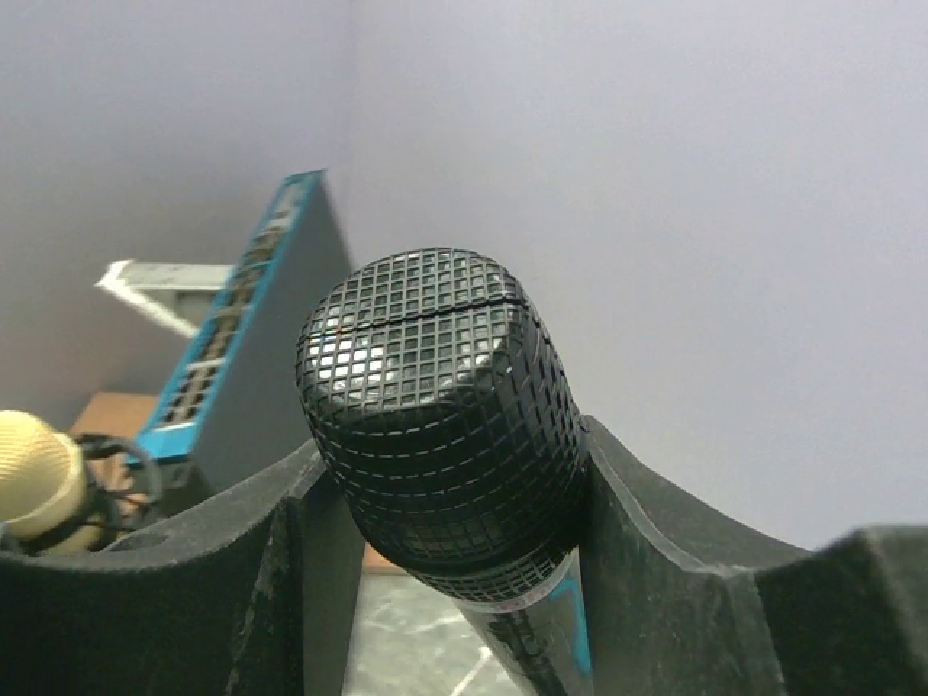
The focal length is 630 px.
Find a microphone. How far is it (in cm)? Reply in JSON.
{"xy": [440, 406], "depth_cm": 8.5}
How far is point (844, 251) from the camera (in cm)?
56.4
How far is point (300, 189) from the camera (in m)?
0.686
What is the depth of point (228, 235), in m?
0.806
